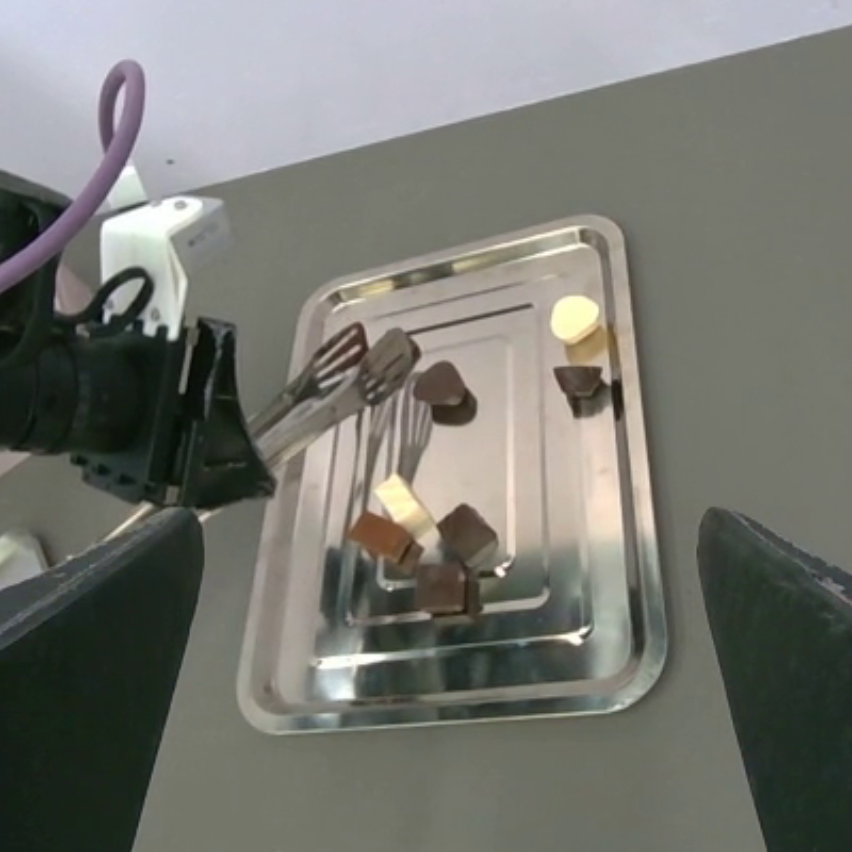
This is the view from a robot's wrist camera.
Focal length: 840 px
camera depth of the tray near (x=565, y=640) = 45.3 cm
the tray near (x=565, y=640) lateral offset from jaws = 5.7 cm to the right
